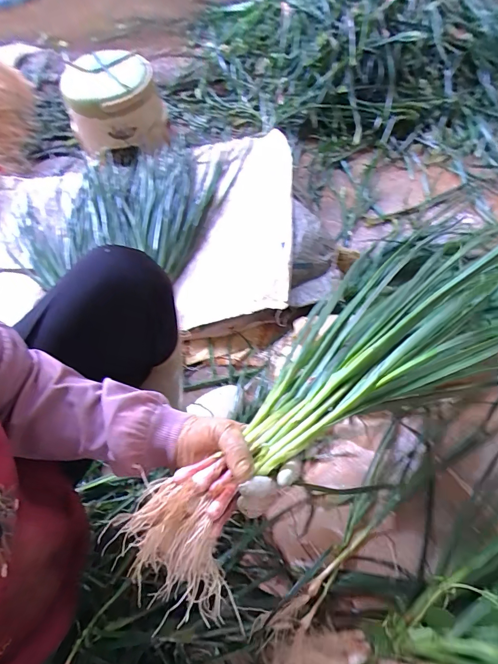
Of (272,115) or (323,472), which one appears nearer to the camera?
(323,472)

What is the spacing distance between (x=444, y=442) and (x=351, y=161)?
91.7cm

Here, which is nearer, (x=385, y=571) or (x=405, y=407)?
(x=385, y=571)

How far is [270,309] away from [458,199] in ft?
2.26

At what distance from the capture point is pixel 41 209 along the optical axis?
1.00m

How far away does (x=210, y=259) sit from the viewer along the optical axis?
36.56 inches

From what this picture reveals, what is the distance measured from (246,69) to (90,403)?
1345mm

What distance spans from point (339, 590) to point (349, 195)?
0.97 meters

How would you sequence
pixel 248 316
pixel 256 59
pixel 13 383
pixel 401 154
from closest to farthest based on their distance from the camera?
pixel 13 383 < pixel 248 316 < pixel 401 154 < pixel 256 59

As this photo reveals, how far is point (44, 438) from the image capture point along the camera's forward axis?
1.211 feet

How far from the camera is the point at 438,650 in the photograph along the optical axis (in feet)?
1.20

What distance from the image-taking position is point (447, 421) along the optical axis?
0.58m

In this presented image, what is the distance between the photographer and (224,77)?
128.4 centimetres

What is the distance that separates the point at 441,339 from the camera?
383 mm

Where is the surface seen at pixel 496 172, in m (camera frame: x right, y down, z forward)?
(0.718, -0.458, 1.087)

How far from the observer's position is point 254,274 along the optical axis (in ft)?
2.81

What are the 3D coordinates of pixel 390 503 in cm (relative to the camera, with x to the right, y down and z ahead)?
(20.6, 25.0, 51.9)

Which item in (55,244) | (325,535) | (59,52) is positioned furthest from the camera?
(59,52)

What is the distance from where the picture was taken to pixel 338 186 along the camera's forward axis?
1.09m

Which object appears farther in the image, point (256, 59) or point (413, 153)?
point (256, 59)

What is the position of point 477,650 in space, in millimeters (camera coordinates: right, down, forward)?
(238, 331, 359)

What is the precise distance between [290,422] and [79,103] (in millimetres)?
1143

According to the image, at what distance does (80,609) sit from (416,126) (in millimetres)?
1473
